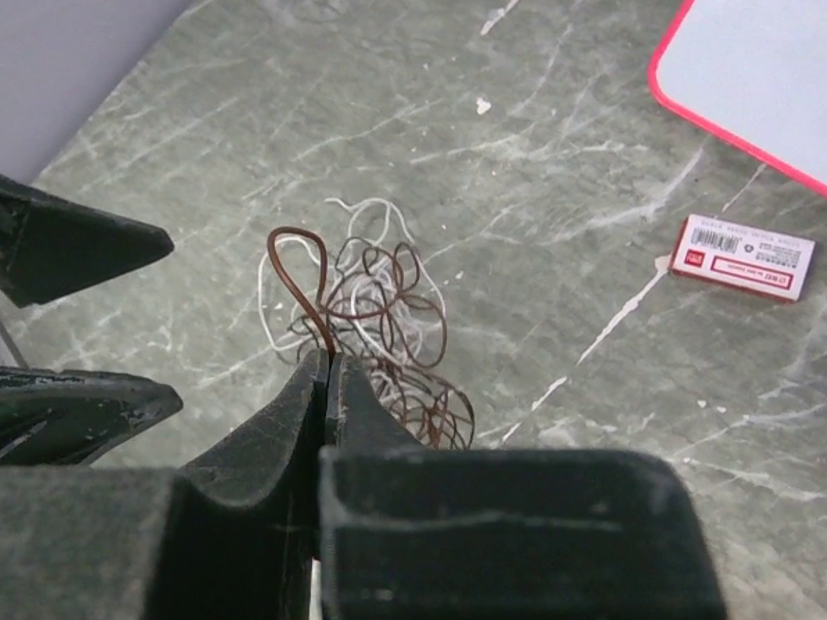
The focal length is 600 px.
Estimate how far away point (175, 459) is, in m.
0.48
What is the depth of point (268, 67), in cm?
54.5
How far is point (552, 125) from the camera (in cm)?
44.1
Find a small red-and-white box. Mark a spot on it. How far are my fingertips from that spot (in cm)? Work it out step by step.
Where the fingertips would meet: pixel (335, 367), depth ~ 14.9 cm
Small red-and-white box: pixel (747, 258), depth ~ 36.1 cm
Forward = object depth - fingertip depth = 36.1 - 14.9 = 21.2 cm
Right of the fingertips ~ 24.0 cm
Down from the fingertips ~ -3.8 cm
Total distance = sqrt(forward**2 + right**2 + down**2) = sqrt(21.2**2 + 24.0**2 + (-3.8)**2) = 32.2 cm
